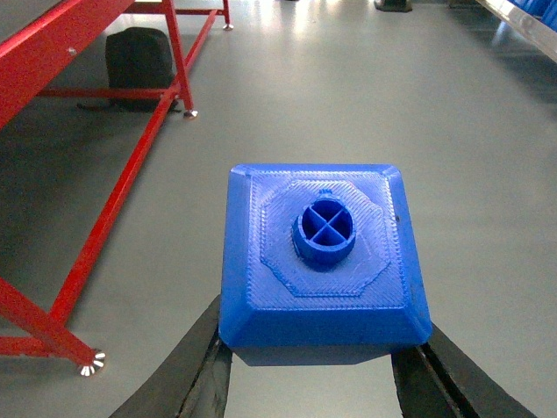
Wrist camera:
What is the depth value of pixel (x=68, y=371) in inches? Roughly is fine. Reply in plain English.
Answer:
The camera is 41 inches from pixel (x=68, y=371).
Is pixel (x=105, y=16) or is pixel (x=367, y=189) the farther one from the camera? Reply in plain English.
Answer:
pixel (x=105, y=16)
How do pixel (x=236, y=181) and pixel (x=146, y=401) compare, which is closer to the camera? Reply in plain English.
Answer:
Pixel (x=146, y=401), it seems.
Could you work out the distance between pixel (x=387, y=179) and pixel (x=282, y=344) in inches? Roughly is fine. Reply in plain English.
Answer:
Estimated: 2 inches.
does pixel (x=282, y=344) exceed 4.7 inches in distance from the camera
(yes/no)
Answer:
No
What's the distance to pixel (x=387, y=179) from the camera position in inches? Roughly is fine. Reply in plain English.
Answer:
Depth: 3 inches.
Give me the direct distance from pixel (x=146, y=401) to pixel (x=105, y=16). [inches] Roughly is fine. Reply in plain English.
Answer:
49 inches or so.
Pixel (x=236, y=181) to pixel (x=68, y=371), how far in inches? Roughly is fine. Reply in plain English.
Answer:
Roughly 48 inches in a straight line.
